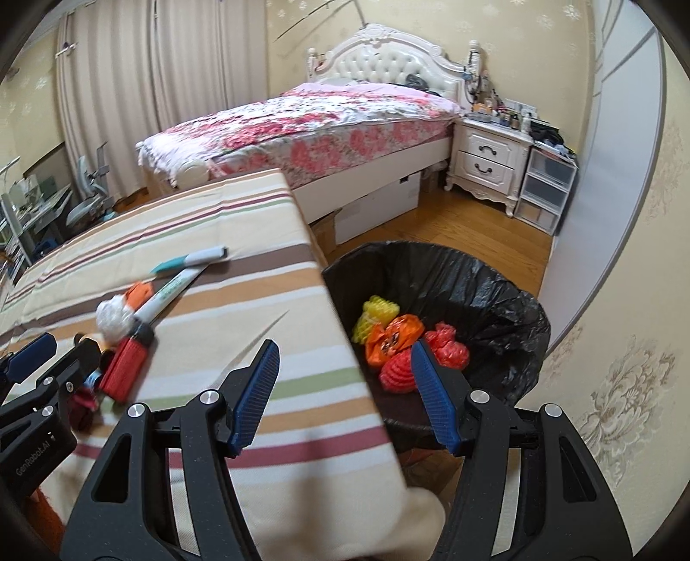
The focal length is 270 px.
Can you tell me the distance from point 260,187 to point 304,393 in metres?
0.318

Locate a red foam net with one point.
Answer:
(399, 373)

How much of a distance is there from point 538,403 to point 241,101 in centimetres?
352.1

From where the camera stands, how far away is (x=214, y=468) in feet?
0.149

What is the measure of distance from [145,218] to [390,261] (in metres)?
0.409

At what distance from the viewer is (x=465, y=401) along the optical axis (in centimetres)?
7.3

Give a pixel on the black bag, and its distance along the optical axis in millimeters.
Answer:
[496, 301], 300 millimeters

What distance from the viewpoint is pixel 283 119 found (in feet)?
2.751

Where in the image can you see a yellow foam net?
[375, 317]

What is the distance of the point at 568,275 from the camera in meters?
0.584

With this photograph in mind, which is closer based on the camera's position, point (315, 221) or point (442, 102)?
point (315, 221)

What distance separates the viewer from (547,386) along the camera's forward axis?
13.32 inches

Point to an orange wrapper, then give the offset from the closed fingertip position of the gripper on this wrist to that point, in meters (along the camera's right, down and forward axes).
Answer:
[394,338], offset (0.061, 0.040, 0.202)

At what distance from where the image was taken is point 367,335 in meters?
0.355

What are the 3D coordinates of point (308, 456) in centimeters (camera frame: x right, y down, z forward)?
(-2.1, 9.6, 12.0)

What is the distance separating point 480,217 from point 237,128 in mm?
1442

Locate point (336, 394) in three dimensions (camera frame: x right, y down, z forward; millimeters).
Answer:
(-6, 69, 148)

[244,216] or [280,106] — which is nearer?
[244,216]

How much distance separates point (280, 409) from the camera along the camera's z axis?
5.55 inches

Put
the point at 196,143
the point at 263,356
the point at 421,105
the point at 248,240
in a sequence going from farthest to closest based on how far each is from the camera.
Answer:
the point at 421,105, the point at 196,143, the point at 248,240, the point at 263,356

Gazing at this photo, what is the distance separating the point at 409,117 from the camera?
44.24 inches

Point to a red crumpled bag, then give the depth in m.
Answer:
(449,345), 0.313 m
